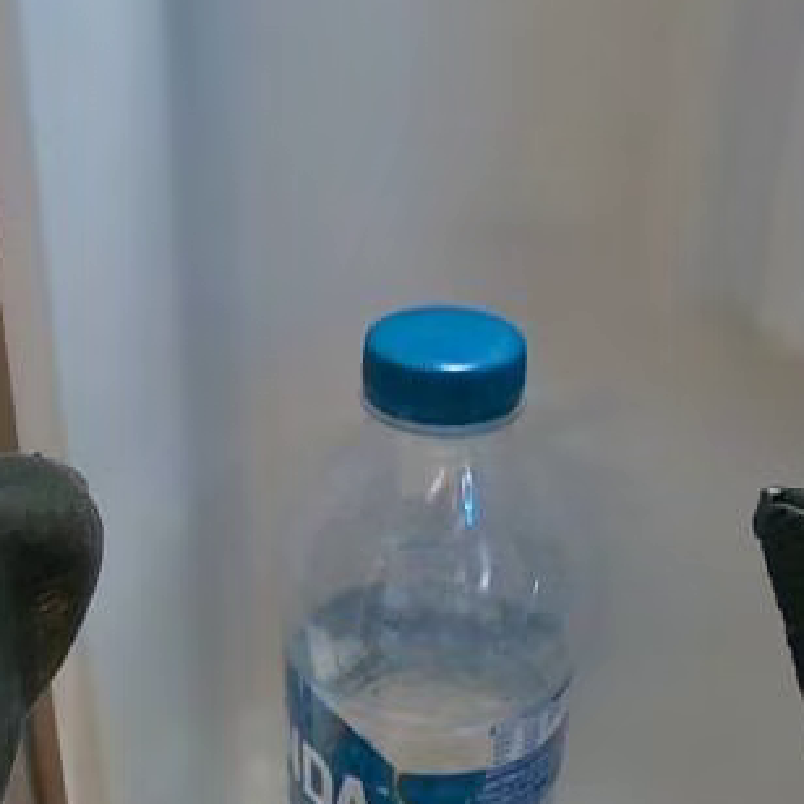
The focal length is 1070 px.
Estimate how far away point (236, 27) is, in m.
0.234
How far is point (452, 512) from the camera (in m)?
0.209
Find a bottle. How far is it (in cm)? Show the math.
Position in the image: (426, 633)
Endpoints: (285, 669), (570, 669)
Size in the image = 570 - 285 = 285 px
Real size ≈ 5.8 cm
Distance = focal length × real size / size in the image = 1070 × 5.8 / 285 = 21.8 cm
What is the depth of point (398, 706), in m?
0.207
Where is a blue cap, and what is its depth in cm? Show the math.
Position in the image: (442, 366)
Endpoints: (364, 368), (523, 368)
Size in the image = 523 - 364 = 159 px
Real size ≈ 2.8 cm
Distance = focal length × real size / size in the image = 1070 × 2.8 / 159 = 18.8 cm
